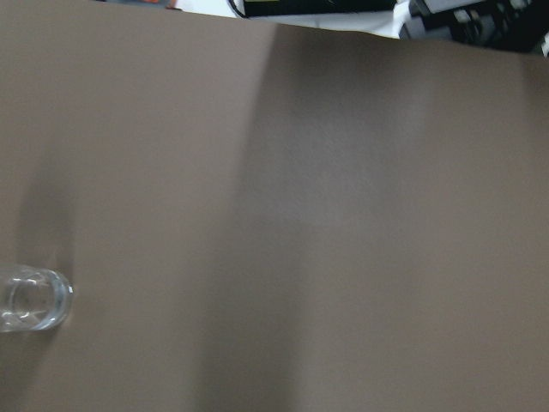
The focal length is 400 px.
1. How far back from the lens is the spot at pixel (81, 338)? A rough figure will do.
405 mm
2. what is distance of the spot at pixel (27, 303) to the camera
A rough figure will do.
414 mm
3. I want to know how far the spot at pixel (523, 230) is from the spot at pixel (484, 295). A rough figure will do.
84 mm
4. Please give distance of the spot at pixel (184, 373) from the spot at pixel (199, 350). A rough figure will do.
26 mm
